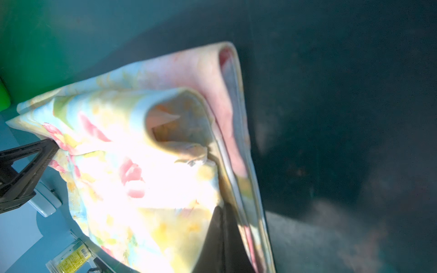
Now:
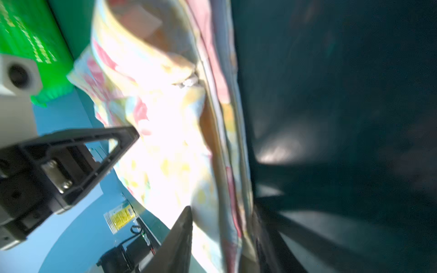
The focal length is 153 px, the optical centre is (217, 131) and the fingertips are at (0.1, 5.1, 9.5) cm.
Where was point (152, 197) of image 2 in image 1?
[140, 256]
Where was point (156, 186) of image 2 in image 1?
[147, 245]
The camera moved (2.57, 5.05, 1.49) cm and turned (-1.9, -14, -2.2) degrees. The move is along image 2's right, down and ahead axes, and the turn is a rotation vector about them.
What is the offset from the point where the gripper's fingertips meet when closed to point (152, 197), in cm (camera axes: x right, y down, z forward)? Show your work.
Same point in image 1: (140, 256)
Lens distortion: small, but non-square pixels can throw off triangulation
Depth ≈ 17.9 cm
Right of the camera ≈ -7.6 cm
Down from the camera ≈ 7.2 cm
From the fingertips = (right, down, depth) − fingertips = (-7.6, 7.2, 17.9) − (0.1, 5.1, 9.5) = (-7.7, 2.1, 8.4) cm
Between the fingers? no
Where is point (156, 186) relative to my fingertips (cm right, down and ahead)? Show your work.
Same point in image 1: (147, 245)
Lens distortion: small
Without the rotation = (147, 245) rotated by (1.9, 14, 2.2) degrees = (186, 227)
Disparity in y = 227 − 186 = 41 px
Pixels from centre = 227 − 131 = 96 px
Depth = (focal length × move down − pixels from centre × move ahead) / disparity = (153 × 5.05 − 96 × 1.49) / 41 = (772.65 − 143.04) / 41 = 629.61 / 41 = 15.4 cm
Right of the camera ≈ -6.2 cm
Down from the camera ≈ 5.2 cm
From the fingertips = (right, down, depth) − fingertips = (-6.2, 5.2, 15.4) − (0.1, 5.1, 9.5) = (-6.3, 0.1, 5.9) cm
Between the fingers? no
